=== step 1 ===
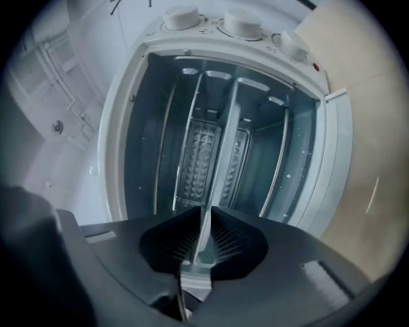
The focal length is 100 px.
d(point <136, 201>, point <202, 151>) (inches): 9.5
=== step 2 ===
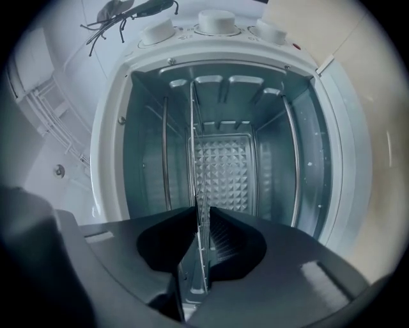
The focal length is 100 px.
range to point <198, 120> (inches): 7.8
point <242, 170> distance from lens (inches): 11.4
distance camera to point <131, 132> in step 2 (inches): 3.1
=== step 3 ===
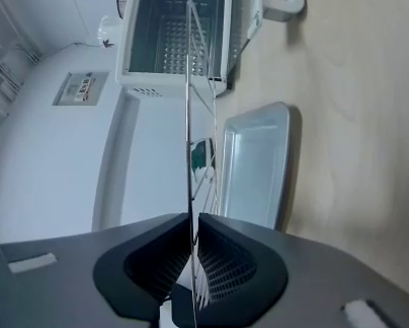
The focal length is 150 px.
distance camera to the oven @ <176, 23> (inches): 17.0
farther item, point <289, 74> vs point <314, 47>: point <289, 74>
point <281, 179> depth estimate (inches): 5.9
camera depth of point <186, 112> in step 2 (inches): 6.5
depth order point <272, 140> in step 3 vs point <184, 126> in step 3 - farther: point <184, 126> in step 3
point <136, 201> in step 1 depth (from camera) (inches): 4.3
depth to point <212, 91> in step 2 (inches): 4.4
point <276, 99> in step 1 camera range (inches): 4.2
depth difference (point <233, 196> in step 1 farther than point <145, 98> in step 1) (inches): 9.6
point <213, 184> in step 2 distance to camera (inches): 11.8
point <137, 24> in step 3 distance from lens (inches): 9.9
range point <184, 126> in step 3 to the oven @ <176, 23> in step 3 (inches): 37.0
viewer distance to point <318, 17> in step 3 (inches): 3.1
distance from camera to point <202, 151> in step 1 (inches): 12.5
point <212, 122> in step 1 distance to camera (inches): 11.6
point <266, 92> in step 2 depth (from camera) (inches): 4.1
